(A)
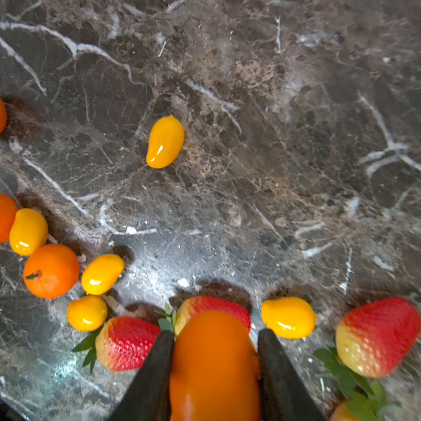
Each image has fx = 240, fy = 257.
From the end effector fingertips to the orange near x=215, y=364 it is 2 cm.
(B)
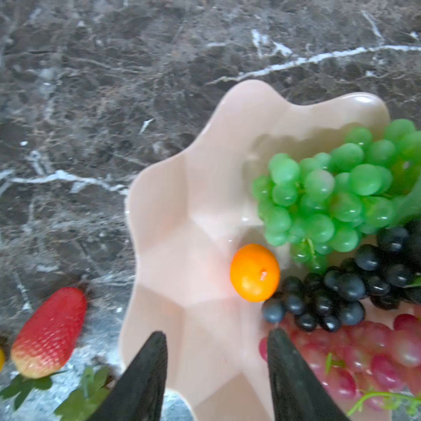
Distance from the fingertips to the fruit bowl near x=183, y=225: 10 cm.
